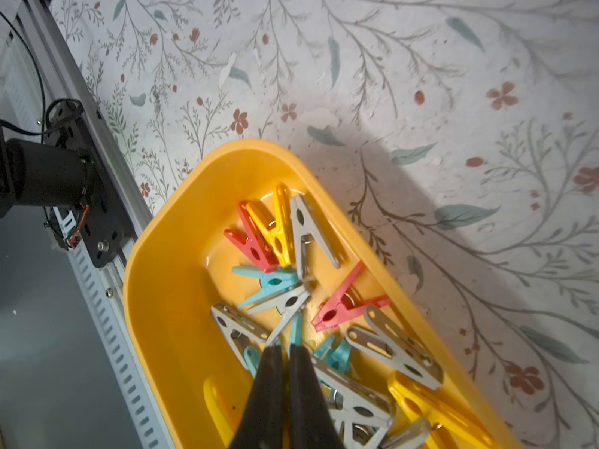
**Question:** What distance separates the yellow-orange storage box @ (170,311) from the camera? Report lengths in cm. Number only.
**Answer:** 19.5

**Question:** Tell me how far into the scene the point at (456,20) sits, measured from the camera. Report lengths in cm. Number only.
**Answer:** 15.7

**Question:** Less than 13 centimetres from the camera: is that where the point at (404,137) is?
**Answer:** No

